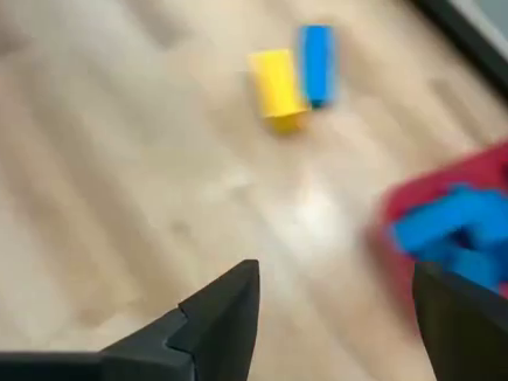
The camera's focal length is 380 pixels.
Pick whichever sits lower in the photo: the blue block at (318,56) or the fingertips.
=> the fingertips
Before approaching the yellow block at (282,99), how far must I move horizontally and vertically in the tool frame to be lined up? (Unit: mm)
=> 28 millimetres left / 34 millimetres up
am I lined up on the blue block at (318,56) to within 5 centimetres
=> no
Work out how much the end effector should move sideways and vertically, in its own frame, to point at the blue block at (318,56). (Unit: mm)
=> 3 millimetres right / 68 millimetres up
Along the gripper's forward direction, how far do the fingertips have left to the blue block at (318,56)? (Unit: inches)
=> 10.5 inches
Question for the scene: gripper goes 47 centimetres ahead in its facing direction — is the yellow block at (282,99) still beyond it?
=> no
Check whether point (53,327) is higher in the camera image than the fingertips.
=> no
